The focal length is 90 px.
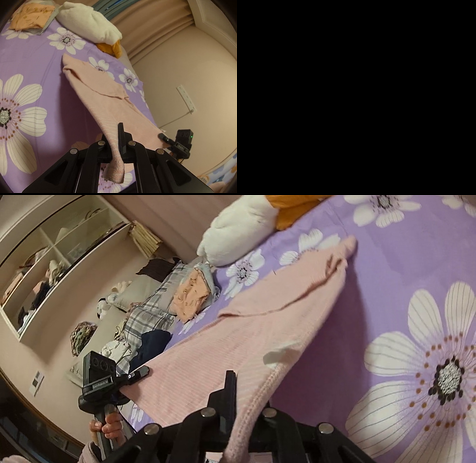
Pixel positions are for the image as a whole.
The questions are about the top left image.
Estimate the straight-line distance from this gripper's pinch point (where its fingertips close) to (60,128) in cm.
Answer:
15.5

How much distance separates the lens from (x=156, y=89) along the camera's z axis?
1.252 m

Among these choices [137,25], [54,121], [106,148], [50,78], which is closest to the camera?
[106,148]

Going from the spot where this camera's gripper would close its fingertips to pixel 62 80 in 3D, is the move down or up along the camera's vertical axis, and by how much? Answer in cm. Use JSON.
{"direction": "up", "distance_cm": 10.7}

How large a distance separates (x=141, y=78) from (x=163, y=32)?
980 millimetres

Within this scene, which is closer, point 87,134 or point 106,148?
point 106,148

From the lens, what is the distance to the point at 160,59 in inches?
51.51

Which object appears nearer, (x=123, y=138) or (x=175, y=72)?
(x=123, y=138)

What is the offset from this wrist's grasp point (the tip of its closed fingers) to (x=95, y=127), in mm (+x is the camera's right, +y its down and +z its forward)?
(-72, 47, 144)

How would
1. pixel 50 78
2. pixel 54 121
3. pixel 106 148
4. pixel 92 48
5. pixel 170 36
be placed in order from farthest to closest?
pixel 170 36 → pixel 92 48 → pixel 50 78 → pixel 54 121 → pixel 106 148

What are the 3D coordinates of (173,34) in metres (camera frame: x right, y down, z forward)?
(1.075, -1.297, 1.161)

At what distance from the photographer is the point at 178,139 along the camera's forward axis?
1.013 ft

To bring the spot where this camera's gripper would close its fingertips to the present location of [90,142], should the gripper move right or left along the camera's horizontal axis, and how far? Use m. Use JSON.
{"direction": "left", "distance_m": 0.076}

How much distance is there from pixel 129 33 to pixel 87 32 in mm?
1041

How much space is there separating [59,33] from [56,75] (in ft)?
1.127

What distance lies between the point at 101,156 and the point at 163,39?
6.182 feet

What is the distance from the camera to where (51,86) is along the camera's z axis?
8.61 inches

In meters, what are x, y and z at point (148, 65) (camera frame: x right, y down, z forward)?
(0.524, -0.642, 1.452)

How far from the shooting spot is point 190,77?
0.932 metres

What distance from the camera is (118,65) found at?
2.172 ft

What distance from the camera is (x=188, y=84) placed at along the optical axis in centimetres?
93.6

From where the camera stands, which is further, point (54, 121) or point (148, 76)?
point (148, 76)

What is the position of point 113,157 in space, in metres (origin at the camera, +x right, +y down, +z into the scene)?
(-0.004, 0.047, 0.068)

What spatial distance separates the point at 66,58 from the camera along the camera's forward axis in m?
0.311

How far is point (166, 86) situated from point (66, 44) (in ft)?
4.101

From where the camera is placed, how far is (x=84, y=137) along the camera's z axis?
0.741 feet

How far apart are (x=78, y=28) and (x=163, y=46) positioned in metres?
1.534
